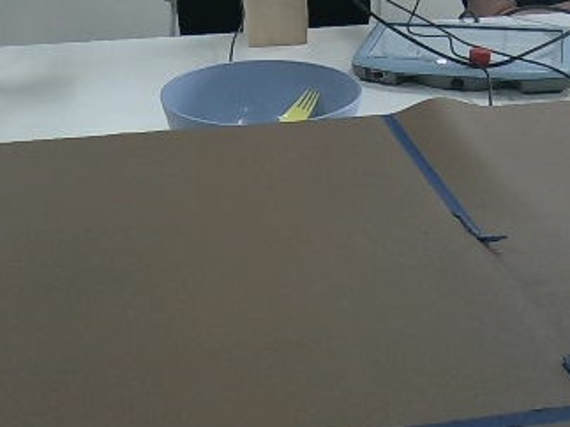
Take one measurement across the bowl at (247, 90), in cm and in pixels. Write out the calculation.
Actual size: about 19.6 cm
Edge pixels: (161, 97), (358, 86)
Size in the image = sqrt((358 - 161)^2 + (97 - 86)^2) = 197 px
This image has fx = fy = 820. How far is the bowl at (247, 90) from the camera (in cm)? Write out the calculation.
Depth = focal length * actual size / size in the image = 820 * 19.6 / 197 = 81.6 cm
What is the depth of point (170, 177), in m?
0.62
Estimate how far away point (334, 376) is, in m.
0.41
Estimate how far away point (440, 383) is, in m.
0.41
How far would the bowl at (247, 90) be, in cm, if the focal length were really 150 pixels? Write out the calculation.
Depth = focal length * actual size / size in the image = 150 * 19.6 / 197 = 14.9 cm
